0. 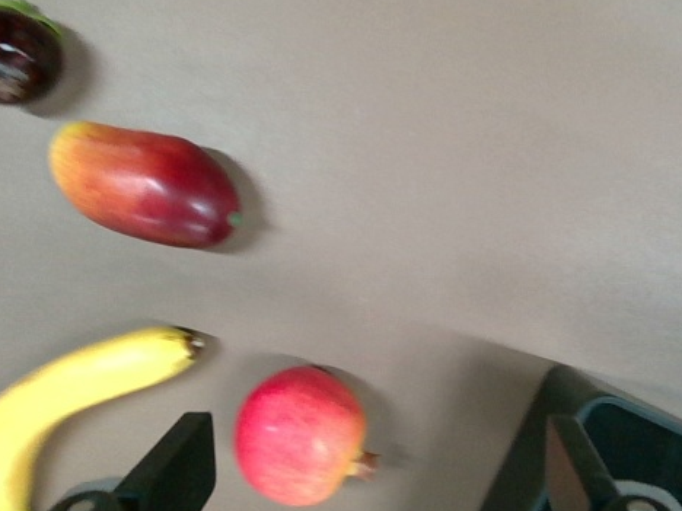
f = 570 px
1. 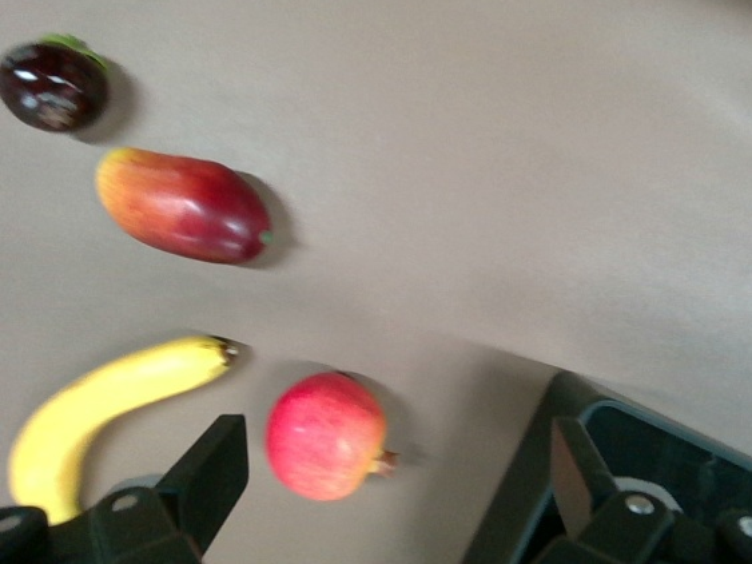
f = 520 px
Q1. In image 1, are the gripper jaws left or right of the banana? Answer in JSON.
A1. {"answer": "right"}

